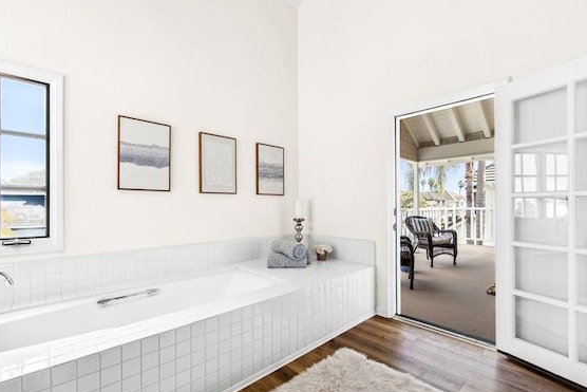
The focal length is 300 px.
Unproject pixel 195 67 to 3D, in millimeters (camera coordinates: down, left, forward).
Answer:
(-1134, 859, 2679)

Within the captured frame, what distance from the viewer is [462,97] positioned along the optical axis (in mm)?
2263

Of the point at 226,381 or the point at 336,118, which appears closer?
the point at 226,381

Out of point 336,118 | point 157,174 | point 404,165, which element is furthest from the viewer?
point 404,165

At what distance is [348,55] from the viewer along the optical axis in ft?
10.1

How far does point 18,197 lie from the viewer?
1915mm

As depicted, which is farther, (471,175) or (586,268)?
(471,175)

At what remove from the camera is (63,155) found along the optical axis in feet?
6.62

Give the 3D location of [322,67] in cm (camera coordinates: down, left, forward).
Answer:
(-143, -32, 334)

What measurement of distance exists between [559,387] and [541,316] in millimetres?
381

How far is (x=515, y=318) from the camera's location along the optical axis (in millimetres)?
1966

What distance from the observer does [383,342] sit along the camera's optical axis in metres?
2.24

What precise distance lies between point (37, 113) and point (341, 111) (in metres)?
2.46

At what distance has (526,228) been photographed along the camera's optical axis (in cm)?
192

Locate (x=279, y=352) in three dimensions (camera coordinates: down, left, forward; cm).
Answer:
(102, 9, 195)

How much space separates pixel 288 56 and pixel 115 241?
2.64 m

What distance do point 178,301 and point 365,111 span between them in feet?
7.69

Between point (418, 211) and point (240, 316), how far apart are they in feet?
19.1

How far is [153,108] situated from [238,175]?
0.94 m

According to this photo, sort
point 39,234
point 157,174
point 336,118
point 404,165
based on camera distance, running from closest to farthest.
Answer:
1. point 39,234
2. point 157,174
3. point 336,118
4. point 404,165

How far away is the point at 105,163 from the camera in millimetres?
2184

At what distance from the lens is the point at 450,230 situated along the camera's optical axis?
4720mm

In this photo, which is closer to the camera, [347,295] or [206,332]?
[206,332]
